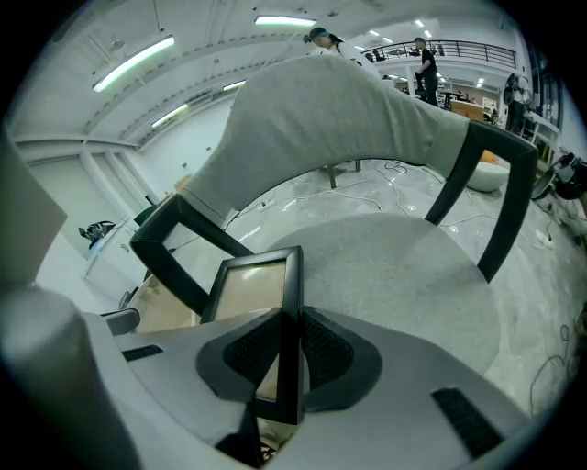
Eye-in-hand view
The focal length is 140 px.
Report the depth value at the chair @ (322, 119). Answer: About 23.3 cm.
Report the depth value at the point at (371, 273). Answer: About 18.5 cm.
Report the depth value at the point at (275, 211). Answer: About 125.6 cm.
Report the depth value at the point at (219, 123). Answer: About 393.8 cm.
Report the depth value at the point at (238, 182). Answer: About 25.9 cm.
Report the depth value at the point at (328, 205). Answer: About 106.2 cm.
